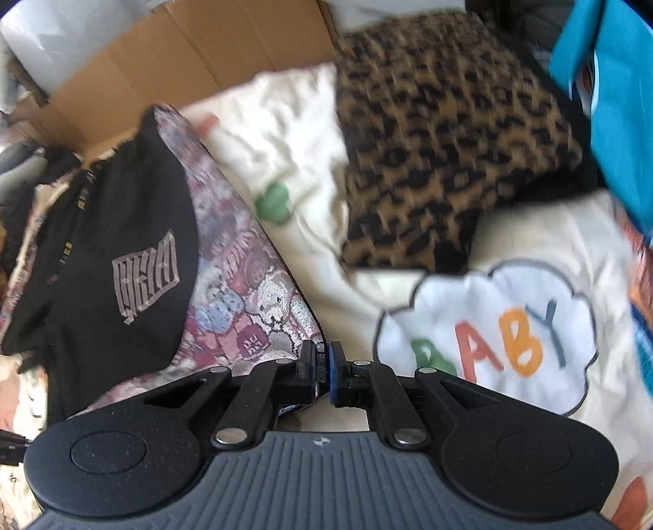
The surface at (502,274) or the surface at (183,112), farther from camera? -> the surface at (183,112)
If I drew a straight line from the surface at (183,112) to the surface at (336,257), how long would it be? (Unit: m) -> 0.433 m
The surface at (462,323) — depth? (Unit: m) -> 0.187 m
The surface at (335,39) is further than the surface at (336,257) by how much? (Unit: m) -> 0.122 m
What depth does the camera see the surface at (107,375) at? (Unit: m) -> 0.232 m
